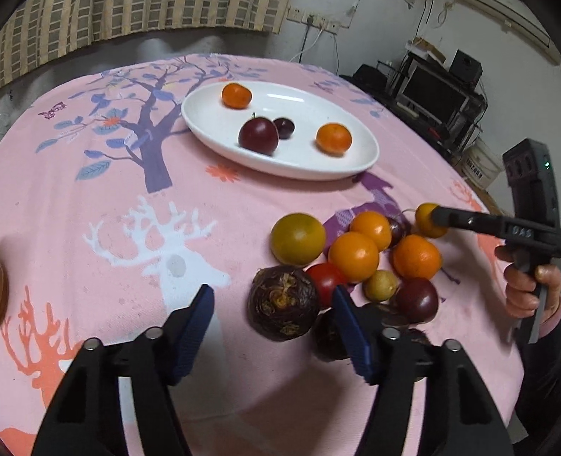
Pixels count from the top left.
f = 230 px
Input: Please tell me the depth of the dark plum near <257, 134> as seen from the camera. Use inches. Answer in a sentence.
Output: The distance between the lens and the dark plum near <257, 134> is 8.0 inches.
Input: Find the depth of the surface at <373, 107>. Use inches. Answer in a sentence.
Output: The camera sees the surface at <373, 107> at a depth of 18.3 inches.
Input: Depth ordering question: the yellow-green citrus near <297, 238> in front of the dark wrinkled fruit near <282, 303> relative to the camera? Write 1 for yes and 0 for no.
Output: 0
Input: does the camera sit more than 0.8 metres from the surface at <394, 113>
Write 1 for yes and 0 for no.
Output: 1
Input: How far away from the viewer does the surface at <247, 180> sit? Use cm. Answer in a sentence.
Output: Relative to the camera, the surface at <247, 180> sits at a depth of 20.6 centimetres.
